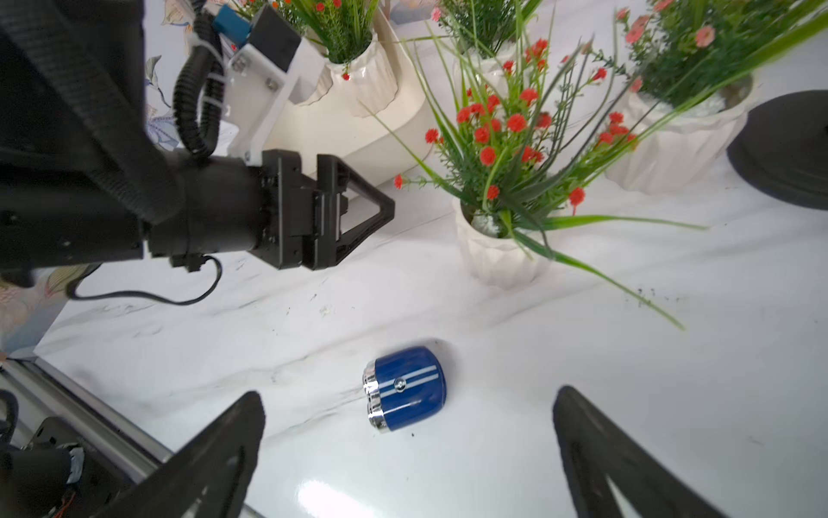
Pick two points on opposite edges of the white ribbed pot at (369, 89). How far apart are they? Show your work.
Actual span ≈ 8.1 cm
Edges: (354, 59), (385, 107)
Span in the image = sqrt((385 - 354)^2 + (107 - 59)^2) = 57 px
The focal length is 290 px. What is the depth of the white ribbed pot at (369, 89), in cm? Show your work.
Distance = focal length * actual span / span in the image = 290 * 8.1 / 57 = 41.2 cm
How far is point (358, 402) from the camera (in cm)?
28.3
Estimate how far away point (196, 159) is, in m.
0.159
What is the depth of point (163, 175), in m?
0.121
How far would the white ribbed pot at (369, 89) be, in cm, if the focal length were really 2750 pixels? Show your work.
Distance = focal length * actual span / span in the image = 2750 * 8.1 / 57 = 390.8 cm
